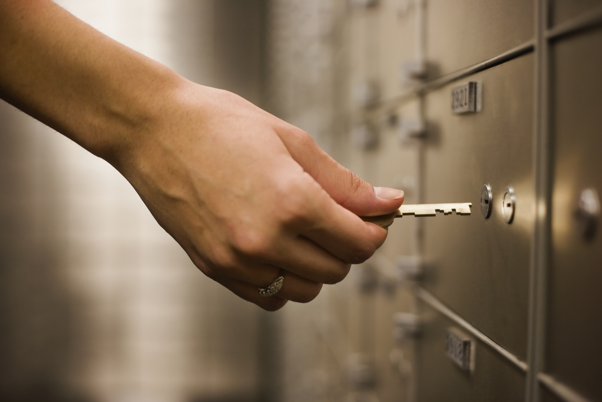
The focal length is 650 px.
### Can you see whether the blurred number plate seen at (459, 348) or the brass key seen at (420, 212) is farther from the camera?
blurred number plate

